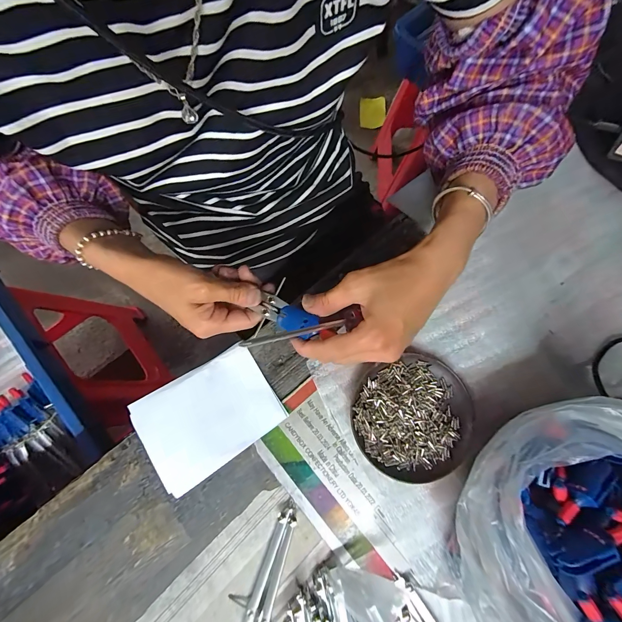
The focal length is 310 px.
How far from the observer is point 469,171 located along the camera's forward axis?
25.3 cm

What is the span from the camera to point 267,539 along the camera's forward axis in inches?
11.60

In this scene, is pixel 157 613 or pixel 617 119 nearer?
pixel 157 613

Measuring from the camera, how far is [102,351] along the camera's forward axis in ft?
3.13

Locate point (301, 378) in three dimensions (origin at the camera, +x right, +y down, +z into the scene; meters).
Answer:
(-0.010, 0.071, 0.330)

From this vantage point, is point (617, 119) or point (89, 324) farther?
point (89, 324)

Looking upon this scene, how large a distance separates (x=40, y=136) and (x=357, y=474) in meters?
0.37

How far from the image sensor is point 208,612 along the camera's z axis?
0.920ft

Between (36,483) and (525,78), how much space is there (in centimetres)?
69.9

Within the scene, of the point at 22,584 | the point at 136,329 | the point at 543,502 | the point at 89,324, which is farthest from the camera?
the point at 89,324

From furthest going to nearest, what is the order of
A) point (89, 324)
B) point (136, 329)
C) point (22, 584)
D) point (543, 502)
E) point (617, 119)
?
point (89, 324), point (136, 329), point (617, 119), point (22, 584), point (543, 502)

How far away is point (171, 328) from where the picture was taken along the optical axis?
94.7cm

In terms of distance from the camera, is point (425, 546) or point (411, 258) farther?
point (425, 546)

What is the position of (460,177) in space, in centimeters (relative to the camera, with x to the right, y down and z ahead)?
(12.3, -11.0, 25.8)

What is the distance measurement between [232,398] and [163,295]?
4.94 inches

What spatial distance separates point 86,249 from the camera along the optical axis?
0.884 feet

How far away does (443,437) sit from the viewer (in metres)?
0.31

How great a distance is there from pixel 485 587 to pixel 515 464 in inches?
3.97

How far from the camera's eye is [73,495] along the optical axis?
0.965ft

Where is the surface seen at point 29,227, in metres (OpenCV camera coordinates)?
(-0.250, -0.075, 0.279)

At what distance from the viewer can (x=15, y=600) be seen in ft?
0.90

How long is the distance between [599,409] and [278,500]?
0.28 m

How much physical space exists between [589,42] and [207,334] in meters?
0.36
